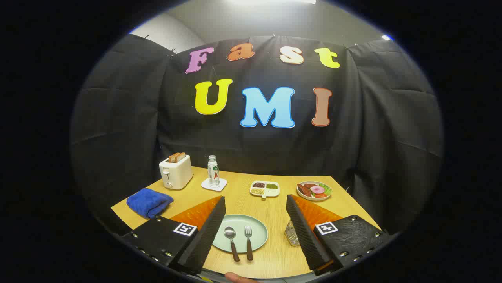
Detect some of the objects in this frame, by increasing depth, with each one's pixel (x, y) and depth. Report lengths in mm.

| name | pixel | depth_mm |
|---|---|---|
| light green plate | [259, 237] | 328 |
| spoon | [229, 232] | 337 |
| white toaster | [174, 175] | 567 |
| plate of food | [314, 191] | 604 |
| white divided tray | [267, 192] | 633 |
| white bottle | [213, 167] | 648 |

